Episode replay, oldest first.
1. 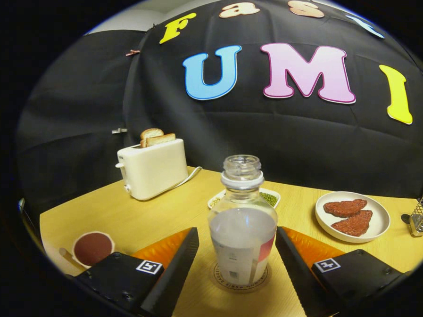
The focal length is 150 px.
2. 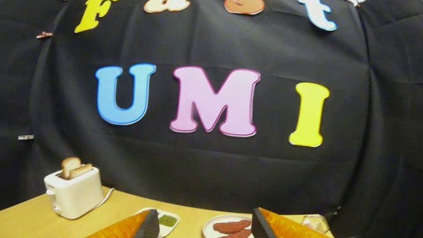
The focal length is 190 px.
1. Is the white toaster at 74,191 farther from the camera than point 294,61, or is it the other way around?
point 294,61
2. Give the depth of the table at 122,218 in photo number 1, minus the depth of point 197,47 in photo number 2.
-16 in
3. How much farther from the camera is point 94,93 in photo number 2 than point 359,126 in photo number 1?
18 in
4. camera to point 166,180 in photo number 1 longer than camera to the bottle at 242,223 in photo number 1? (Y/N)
Y
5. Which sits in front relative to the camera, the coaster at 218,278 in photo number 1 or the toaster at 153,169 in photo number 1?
the coaster
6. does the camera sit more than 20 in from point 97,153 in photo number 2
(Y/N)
Y
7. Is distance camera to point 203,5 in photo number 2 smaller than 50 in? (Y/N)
Y
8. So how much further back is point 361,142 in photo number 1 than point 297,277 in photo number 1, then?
11 in
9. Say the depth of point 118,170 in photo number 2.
30 in
